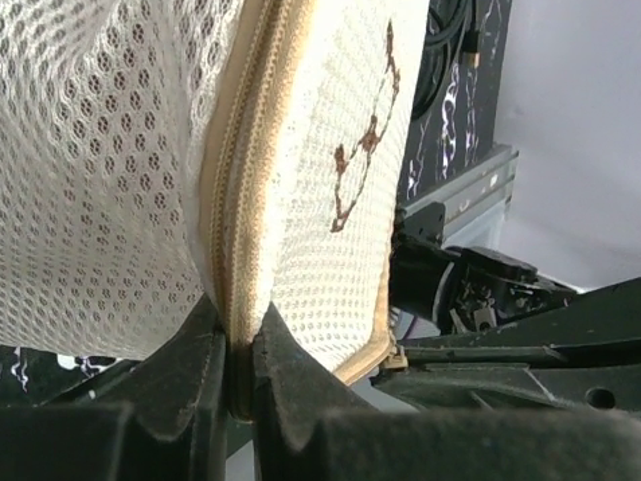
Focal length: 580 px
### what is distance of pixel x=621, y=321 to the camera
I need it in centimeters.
about 23.5 cm

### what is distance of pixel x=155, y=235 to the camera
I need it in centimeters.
about 13.8 cm

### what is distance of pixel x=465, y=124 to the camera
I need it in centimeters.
about 59.4 cm

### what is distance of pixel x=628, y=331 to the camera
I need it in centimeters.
about 23.3 cm

